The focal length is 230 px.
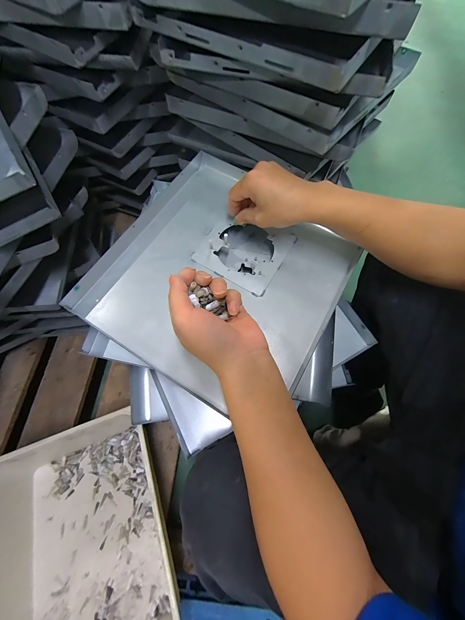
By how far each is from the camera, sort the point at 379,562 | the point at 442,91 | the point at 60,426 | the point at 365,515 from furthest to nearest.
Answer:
1. the point at 442,91
2. the point at 60,426
3. the point at 365,515
4. the point at 379,562

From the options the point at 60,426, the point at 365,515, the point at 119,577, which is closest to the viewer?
the point at 365,515

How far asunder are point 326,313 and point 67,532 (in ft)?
2.032

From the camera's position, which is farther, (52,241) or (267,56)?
(52,241)

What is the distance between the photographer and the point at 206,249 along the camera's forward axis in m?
0.376

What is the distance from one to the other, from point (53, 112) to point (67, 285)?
346 mm

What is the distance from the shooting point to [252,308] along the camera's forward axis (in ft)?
1.132

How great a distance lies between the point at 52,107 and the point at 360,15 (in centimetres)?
54.4

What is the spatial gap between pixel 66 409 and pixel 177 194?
0.534m

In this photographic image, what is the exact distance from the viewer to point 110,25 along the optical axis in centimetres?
33.8

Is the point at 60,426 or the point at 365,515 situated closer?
the point at 365,515

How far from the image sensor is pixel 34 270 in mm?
427

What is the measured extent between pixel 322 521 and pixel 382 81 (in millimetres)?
495

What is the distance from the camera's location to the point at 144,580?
411 mm

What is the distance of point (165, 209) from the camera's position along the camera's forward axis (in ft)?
1.263

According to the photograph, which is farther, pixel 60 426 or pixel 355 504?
pixel 60 426

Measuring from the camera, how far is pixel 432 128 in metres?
0.952

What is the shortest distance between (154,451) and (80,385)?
244 millimetres

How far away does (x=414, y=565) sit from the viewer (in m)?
0.246

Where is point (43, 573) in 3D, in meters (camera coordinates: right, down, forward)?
(-0.331, 0.462, 0.405)

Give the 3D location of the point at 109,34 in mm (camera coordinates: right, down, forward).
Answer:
(-188, -421, 353)

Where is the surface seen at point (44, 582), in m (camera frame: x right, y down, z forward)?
(-0.326, 0.473, 0.401)

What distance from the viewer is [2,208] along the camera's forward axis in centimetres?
30.6
